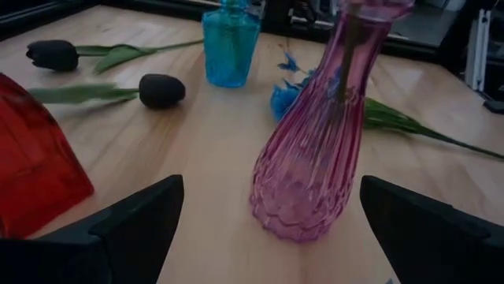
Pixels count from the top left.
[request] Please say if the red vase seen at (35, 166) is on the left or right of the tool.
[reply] left
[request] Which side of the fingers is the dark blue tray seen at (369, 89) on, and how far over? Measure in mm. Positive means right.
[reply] Not found.
